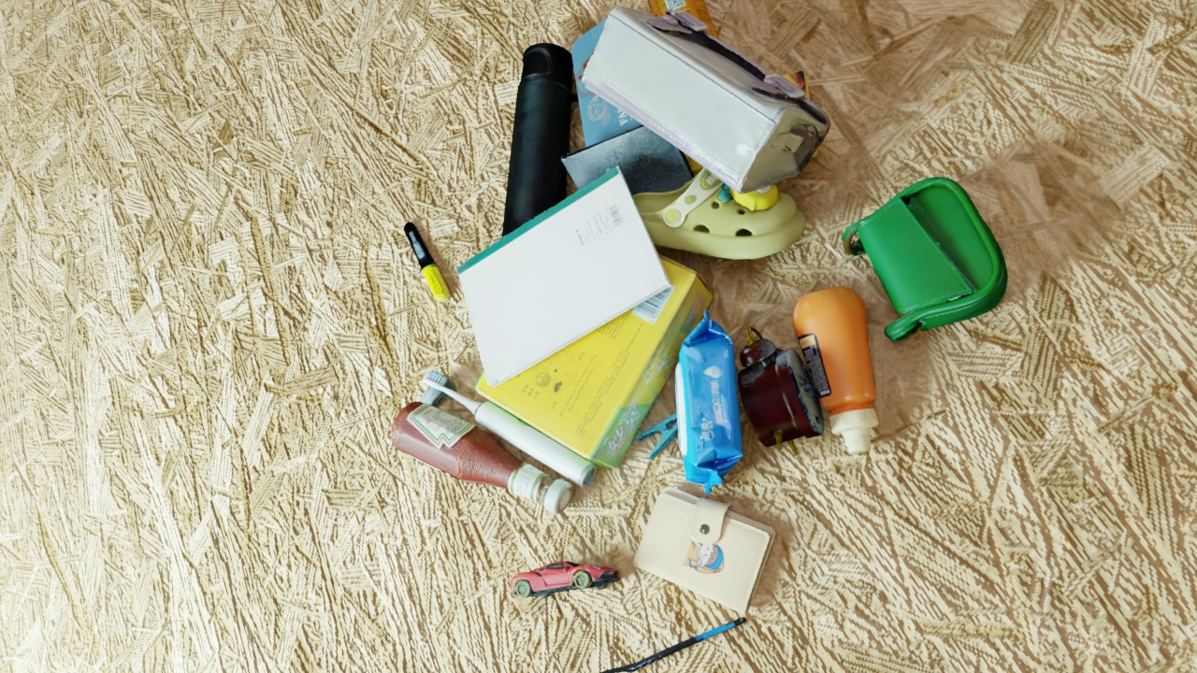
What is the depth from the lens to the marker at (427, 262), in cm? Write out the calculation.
Opposite edges: (407, 222), (445, 301)
Real size parallel to the image plane ≈ 10.4 cm
Size in pixels = √((445 - 407)² + (301 - 222)²) = 88 px
Focal length ≈ 860 px
Depth = focal length · real size / size in pixels = 860 · 10.4 / 88 = 101.6 cm
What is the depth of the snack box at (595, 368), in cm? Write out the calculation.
Opposite edges: (662, 257), (553, 439)
Real size parallel to the image plane ≈ 21.6 cm
Size in pixels = √((662 - 553)² + (439 - 257)²) = 212 px
Depth = focal length · real size / size in pixels = 860 · 21.6 / 212 = 87.6 cm
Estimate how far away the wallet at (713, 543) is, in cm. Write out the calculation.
Opposite edges: (648, 519), (760, 572)
Real size parallel to the image plane ≈ 11.5 cm
Size in pixels = √((760 - 648)² + (572 - 519)²) = 124 px
Depth = focal length · real size / size in pixels = 860 · 11.5 / 124 = 79.8 cm
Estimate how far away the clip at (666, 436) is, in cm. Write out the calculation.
Opposite edges: (636, 441), (675, 412)
Real size parallel to the image plane ≈ 4.8 cm
Size in pixels = √((675 - 636)² + (441 - 412)²) = 49 px
Depth = focal length · real size / size in pixels = 860 · 4.8 / 49 = 84.2 cm
